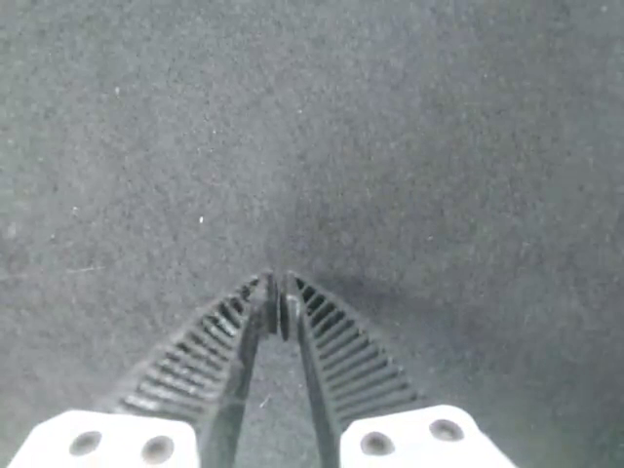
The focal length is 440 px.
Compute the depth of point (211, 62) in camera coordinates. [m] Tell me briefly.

Looks like 0.139 m.

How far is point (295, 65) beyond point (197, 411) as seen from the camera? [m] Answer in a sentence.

It's 0.055 m farther away.

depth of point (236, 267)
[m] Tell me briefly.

Somewhere near 0.138 m.

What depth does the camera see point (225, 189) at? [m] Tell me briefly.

Approximately 0.138 m.

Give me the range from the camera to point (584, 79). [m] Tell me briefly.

Around 0.133 m.

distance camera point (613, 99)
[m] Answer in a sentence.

I'd estimate 0.133 m.

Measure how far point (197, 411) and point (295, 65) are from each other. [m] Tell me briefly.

Looks like 0.102 m.

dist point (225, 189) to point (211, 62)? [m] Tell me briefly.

Just about 0.040 m.

